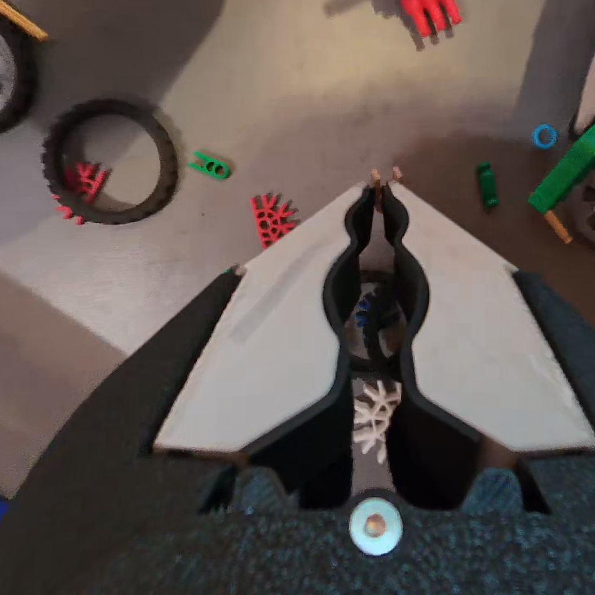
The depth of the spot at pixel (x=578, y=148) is 99 millimetres.
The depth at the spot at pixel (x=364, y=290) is 183 millimetres.
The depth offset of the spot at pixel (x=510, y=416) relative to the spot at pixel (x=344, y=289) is -35 millimetres.
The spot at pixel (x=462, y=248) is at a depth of 97 millimetres.
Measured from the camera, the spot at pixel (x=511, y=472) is 60 millimetres away.
